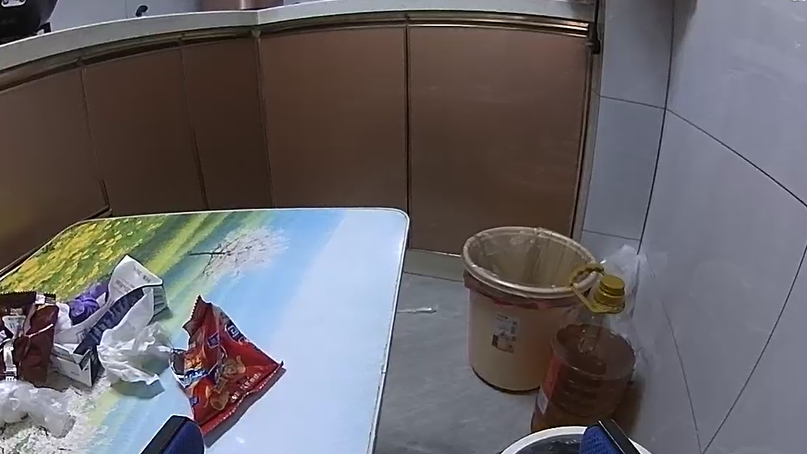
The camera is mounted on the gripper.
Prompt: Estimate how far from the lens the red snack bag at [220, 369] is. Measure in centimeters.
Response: 28.1 centimeters

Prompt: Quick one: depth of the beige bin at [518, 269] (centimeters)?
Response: 97.0 centimeters

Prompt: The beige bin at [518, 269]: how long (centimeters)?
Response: 35.0 centimeters

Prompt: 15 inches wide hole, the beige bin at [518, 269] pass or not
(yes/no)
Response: Yes

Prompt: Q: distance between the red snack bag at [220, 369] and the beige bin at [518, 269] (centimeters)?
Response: 80.4 centimeters

